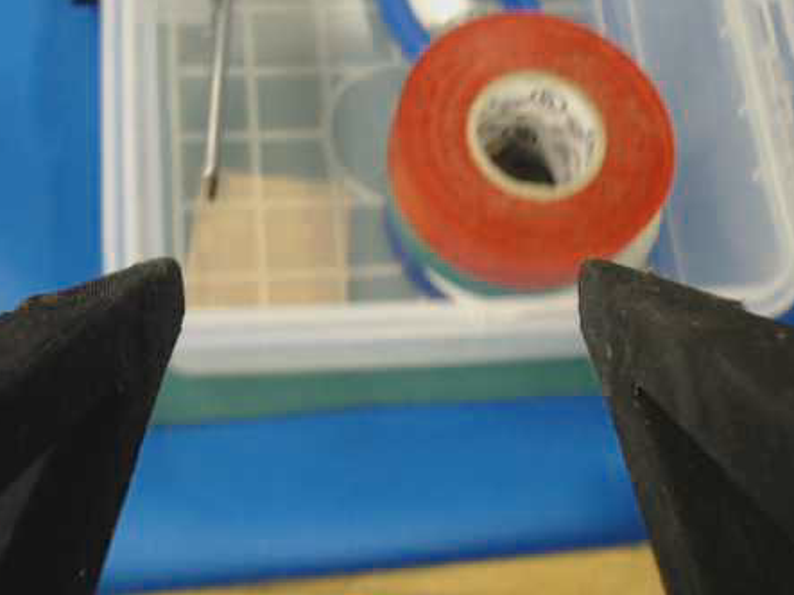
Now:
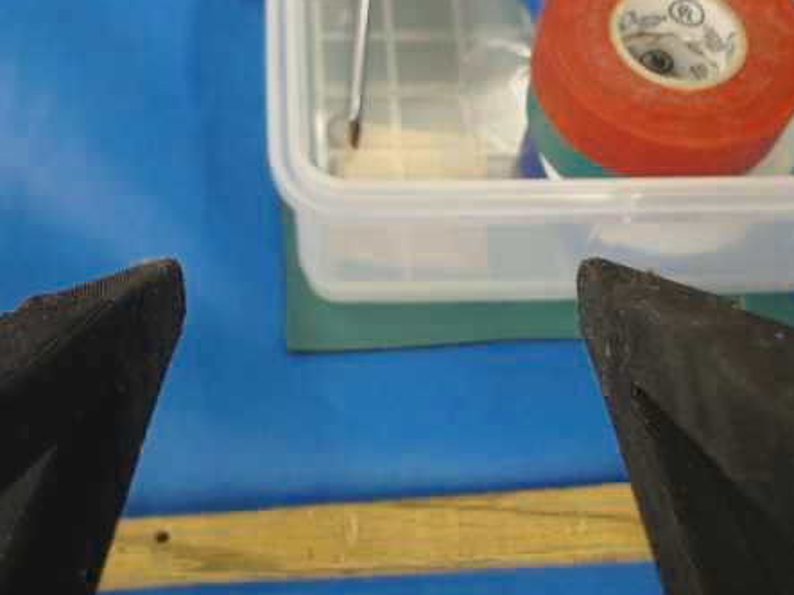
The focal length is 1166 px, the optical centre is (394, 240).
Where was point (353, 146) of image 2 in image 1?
[210, 199]
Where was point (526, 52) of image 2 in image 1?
[393, 88]
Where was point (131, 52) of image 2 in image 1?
out of view
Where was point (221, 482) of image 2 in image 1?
hidden
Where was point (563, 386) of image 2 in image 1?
[421, 458]
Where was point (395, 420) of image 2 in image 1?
[252, 500]
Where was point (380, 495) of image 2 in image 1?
[237, 580]
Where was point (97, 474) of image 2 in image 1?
on the gripper
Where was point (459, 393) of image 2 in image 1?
[317, 469]
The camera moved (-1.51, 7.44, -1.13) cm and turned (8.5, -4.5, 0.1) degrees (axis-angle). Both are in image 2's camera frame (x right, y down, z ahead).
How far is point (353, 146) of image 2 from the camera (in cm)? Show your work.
In image 1: (210, 199)
Lens distortion: small
With the camera's turn undone = (210, 199) rotated by (-8.5, 4.5, -0.1) degrees = (302, 372)
Disparity in y = 372 − 146 = 226 px
Pixels from centre = 372 − 240 = 132 px
Depth = (focal length × move down − pixels from centre × move ahead) / disparity = (1166 × 7.44 − 132 × (-1.13)) / 226 = (8675.04 − (-149.16)) / 226 = 8824.2 / 226 = 39.0 cm
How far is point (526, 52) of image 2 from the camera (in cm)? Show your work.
In image 1: (393, 88)
Lens distortion: small
With the camera's turn undone = (393, 88) rotated by (-8.5, 4.5, -0.1) degrees = (484, 262)
Disparity in y = 262 − 52 = 210 px
Pixels from centre = 262 − 240 = 22 px
Depth = (focal length × move down − pixels from centre × move ahead) / disparity = (1166 × 7.44 − 22 × (-1.13)) / 210 = (8675.04 − (-24.86)) / 210 = 8699.9 / 210 = 41.4 cm
